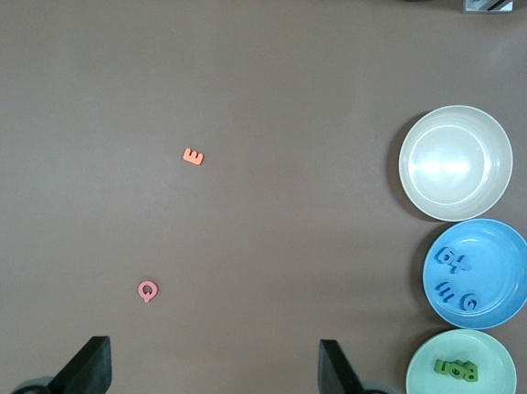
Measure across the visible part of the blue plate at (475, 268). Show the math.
True span ≈ 19.8 cm
Edges: (474, 219), (474, 328)
Span in pixels = 328 − 219 = 109 px
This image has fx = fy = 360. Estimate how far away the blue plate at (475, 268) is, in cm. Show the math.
Depth = focal length × true span ÷ span in pixels = 360 × 19.8 ÷ 109 = 65.4 cm
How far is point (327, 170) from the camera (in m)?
0.63
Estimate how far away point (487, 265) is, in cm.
63.4
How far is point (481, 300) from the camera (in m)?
0.64
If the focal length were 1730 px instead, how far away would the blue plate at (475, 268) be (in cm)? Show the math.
Depth = focal length × true span ÷ span in pixels = 1730 × 19.8 ÷ 109 = 314.3 cm
